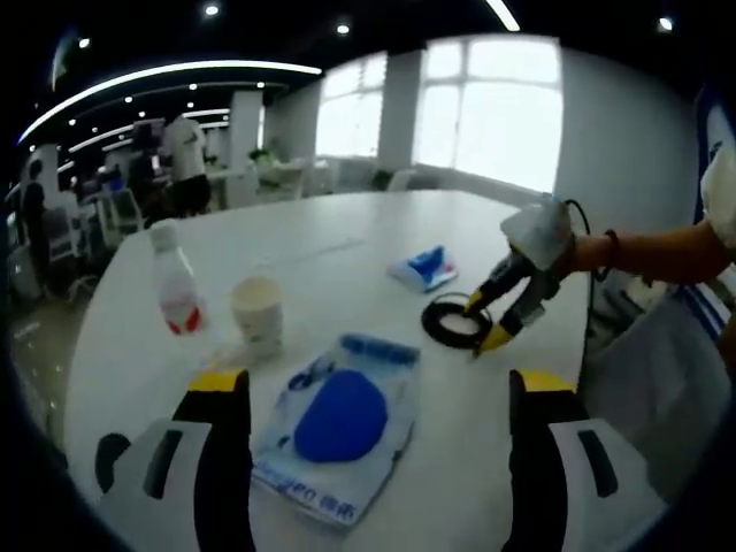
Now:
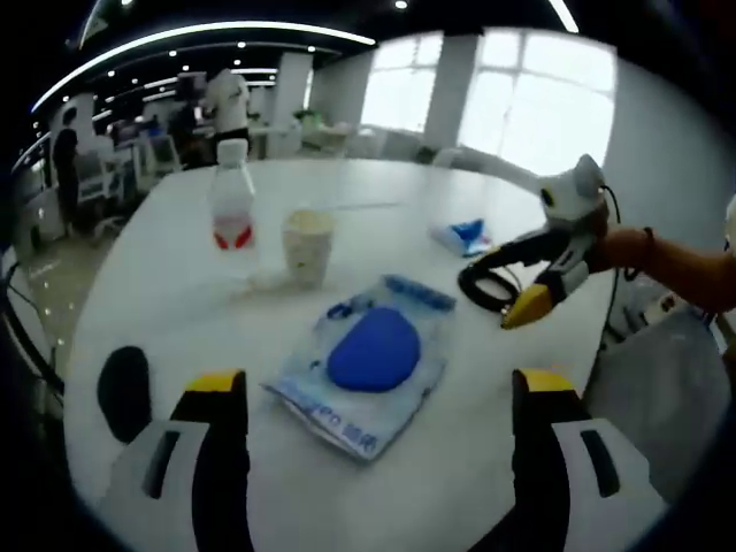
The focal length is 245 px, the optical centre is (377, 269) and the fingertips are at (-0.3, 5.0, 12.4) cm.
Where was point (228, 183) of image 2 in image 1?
[167, 267]
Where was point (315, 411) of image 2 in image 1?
[289, 488]
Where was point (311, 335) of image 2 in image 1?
[275, 410]
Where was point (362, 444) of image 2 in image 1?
[340, 513]
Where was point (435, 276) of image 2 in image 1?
[396, 320]
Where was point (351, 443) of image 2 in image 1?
[329, 514]
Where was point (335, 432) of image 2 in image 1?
[312, 506]
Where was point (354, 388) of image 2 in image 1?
[325, 460]
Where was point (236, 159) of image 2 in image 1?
[170, 241]
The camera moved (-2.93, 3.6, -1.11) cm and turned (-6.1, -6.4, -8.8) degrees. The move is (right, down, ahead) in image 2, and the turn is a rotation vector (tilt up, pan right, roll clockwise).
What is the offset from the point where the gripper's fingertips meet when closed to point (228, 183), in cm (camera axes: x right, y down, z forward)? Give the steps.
In image 1: (167, 267)
Lens distortion: too large to triangulate
Depth by eye ≈ 19.4 cm
Right of the camera ≈ -14.5 cm
Down from the camera ≈ -8.3 cm
From the fingertips = (right, down, depth) - fingertips = (-14.5, -8.3, 19.4) - (-0.3, 5.0, 12.4) = (-14.2, -13.3, 7.0) cm
Would the fingertips close on that exact spot? no
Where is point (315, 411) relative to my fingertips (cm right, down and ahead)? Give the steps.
In image 1: (289, 488)
Lens distortion: too large to triangulate
Depth by eye ≈ 15.3 cm
Right of the camera ≈ -4.6 cm
Down from the camera ≈ 10.3 cm
From the fingertips = (right, down, depth) - fingertips = (-4.6, 10.3, 15.3) - (-0.3, 5.0, 12.4) = (-4.3, 5.3, 2.9) cm
Would the fingertips close on that exact spot? no
